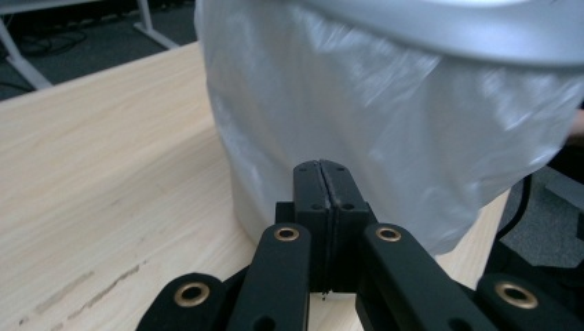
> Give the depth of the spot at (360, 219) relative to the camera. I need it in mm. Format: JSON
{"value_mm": 79}
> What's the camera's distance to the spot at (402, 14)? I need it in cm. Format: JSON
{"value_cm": 10.9}
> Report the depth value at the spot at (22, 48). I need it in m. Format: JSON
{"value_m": 1.820}
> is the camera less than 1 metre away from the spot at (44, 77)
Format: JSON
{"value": false}
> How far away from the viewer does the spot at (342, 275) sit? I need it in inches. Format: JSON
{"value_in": 3.3}
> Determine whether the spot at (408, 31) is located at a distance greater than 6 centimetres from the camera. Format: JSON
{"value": true}
